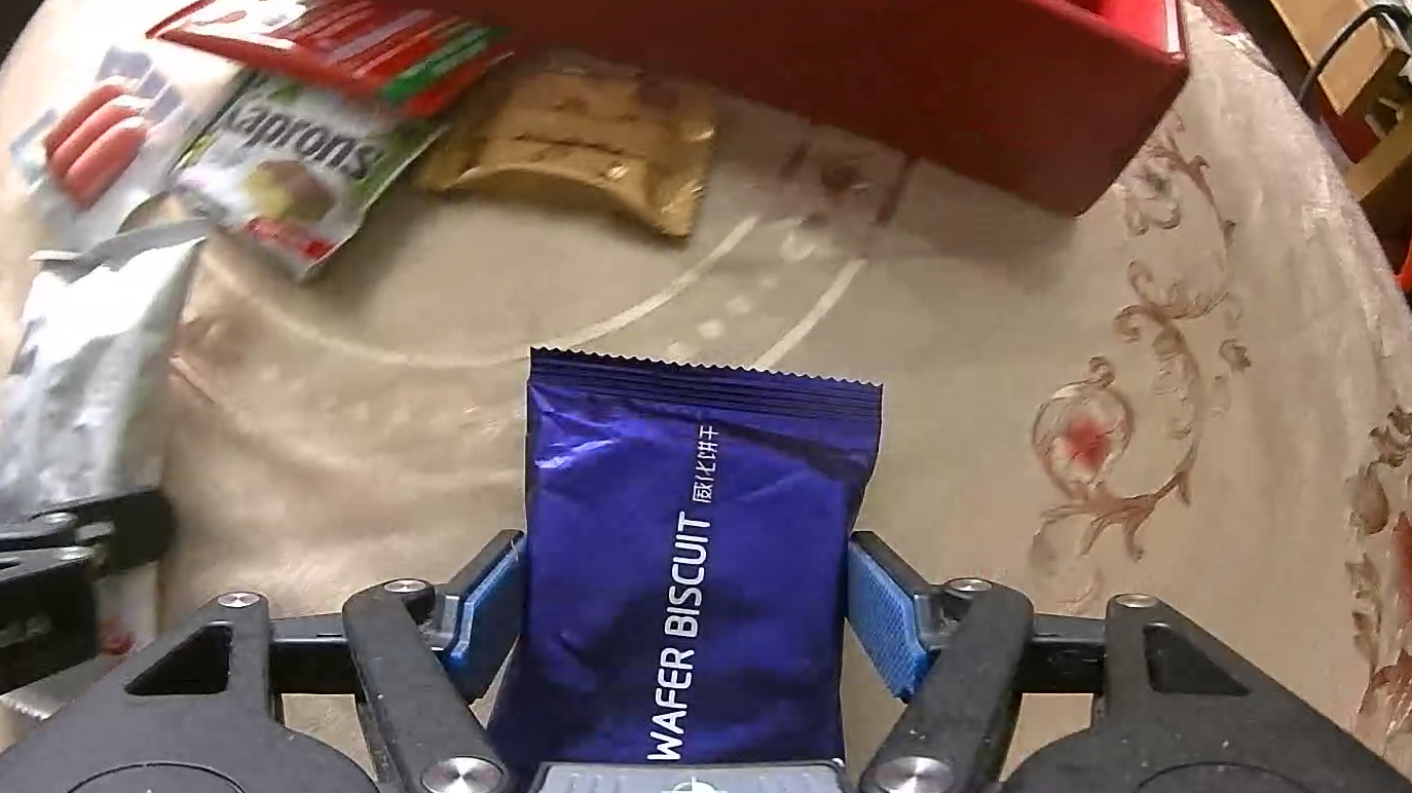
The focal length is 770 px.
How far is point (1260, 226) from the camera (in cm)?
21.1
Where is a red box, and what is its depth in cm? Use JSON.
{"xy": [1016, 85], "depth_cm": 17.2}
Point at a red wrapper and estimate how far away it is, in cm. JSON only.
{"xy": [417, 63], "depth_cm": 19.7}
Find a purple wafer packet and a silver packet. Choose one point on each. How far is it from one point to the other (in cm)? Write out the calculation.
Purple wafer packet: at (692, 503), depth ~ 13.3 cm
Silver packet: at (86, 387), depth ~ 14.6 cm
Difference in the image plane ~ 15.1 cm
Depth difference = 14.6 - 13.3 = 1.3 cm
Distance = sqrt(difference in the image plane**2 + depth difference**2) = sqrt(15.1**2 + 1.3**2) = 15.2 cm
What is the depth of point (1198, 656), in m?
0.069
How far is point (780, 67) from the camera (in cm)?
20.1
